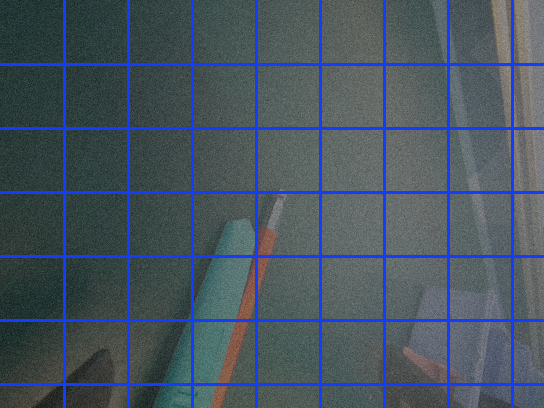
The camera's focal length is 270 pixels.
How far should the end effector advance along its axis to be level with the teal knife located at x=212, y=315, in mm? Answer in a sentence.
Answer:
Counting only the direction the gripper points, the teal knife located at x=212, y=315 is ahead of the jaw tips by 36 mm.
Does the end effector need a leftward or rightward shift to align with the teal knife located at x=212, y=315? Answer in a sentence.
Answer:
From the hand's current position, the teal knife located at x=212, y=315 is to the left.
